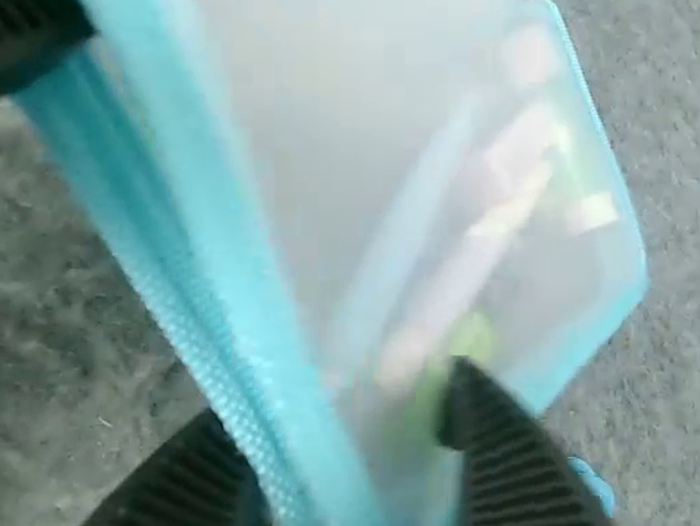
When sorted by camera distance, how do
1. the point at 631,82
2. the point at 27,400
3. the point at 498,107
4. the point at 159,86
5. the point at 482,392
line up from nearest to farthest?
the point at 159,86 → the point at 482,392 → the point at 27,400 → the point at 498,107 → the point at 631,82

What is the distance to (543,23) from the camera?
0.871 ft

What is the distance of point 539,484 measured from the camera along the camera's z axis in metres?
0.091

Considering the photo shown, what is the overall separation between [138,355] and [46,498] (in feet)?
0.140

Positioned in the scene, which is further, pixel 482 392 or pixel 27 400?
pixel 27 400

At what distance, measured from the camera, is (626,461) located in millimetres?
231

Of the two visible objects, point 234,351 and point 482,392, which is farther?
point 482,392

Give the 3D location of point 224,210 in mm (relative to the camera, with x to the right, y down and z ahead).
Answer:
(-19, -8, 94)

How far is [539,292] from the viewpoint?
0.200 metres

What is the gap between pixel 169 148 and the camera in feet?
0.296

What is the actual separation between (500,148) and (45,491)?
170mm

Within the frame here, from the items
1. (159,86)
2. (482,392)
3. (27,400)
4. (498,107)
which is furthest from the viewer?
(498,107)

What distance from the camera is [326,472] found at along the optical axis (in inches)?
4.03

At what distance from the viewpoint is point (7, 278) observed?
0.562 ft

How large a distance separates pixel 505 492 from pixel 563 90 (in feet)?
0.609

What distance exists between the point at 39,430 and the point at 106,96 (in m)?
0.111

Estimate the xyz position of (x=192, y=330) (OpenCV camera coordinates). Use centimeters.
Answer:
(-2.5, 1.1, 10.0)

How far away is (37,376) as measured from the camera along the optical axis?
0.168m

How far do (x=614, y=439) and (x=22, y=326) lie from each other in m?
0.207

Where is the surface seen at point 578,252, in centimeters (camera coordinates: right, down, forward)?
(8.1, -0.4, 21.4)

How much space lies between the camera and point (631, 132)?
27.4cm

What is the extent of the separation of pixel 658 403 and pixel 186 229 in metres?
0.222

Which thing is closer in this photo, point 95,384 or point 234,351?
point 234,351
